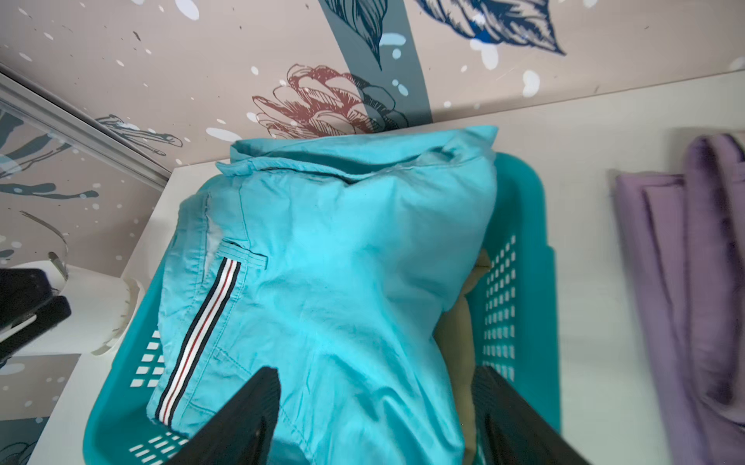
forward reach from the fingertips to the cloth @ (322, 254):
106 millimetres
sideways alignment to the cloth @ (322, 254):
Left 39 millimetres
